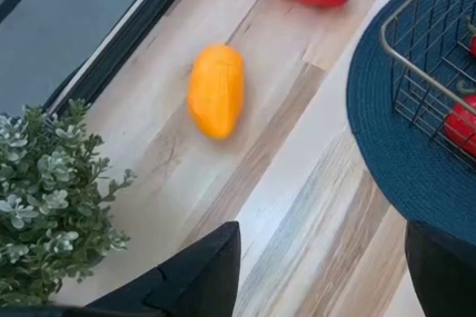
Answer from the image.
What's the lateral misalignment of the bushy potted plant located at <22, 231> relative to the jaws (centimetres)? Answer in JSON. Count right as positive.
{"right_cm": -17.7}
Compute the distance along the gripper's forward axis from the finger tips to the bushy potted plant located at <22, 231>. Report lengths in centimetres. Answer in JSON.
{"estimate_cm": 10.0}
